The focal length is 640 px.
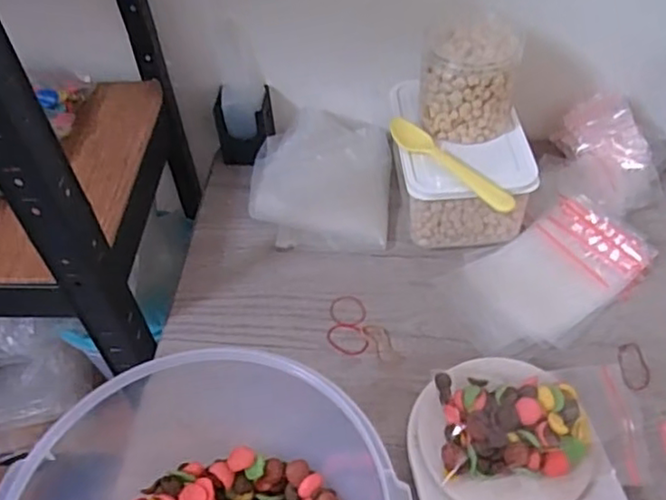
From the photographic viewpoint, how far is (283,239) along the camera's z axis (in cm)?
69.2

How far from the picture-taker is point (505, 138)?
0.661 meters

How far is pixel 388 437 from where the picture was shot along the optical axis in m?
0.543

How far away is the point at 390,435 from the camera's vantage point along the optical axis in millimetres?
544

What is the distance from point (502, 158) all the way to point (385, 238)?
0.147m

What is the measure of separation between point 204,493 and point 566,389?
285 mm

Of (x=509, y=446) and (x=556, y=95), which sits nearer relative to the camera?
(x=509, y=446)

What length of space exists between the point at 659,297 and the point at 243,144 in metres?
0.493

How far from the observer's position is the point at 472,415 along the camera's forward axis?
0.486 m

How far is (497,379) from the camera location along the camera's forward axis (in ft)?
1.685

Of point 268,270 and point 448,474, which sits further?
point 268,270

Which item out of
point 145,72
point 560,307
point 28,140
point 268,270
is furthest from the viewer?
point 145,72

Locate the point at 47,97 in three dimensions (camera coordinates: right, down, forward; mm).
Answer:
(-312, -166, 695)

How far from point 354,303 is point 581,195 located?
0.883 ft

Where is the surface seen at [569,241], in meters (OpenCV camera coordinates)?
(0.245, -0.009, 0.664)

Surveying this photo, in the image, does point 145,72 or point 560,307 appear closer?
point 560,307

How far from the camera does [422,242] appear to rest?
0.677 metres

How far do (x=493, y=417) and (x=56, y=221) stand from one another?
369 millimetres

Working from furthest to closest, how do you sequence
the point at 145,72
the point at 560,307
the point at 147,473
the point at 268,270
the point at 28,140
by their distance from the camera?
1. the point at 145,72
2. the point at 268,270
3. the point at 560,307
4. the point at 147,473
5. the point at 28,140

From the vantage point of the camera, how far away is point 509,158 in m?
0.644

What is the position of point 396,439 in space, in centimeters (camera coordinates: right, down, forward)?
(5.4, 16.0, 53.9)

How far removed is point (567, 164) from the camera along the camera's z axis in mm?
735

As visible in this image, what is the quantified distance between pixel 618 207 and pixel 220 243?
435 millimetres
